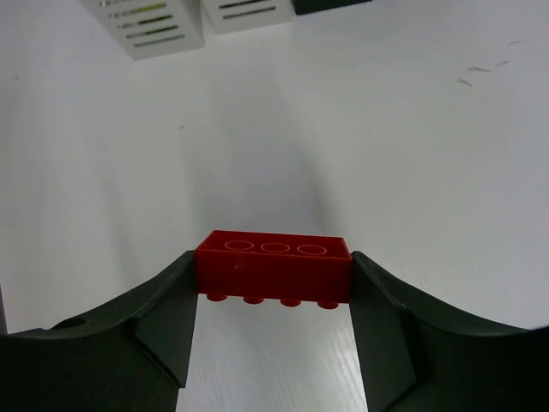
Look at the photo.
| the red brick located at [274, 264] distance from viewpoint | 0.132 metres |
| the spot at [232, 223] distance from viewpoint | 0.298 metres |
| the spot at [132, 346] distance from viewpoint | 0.076 metres |
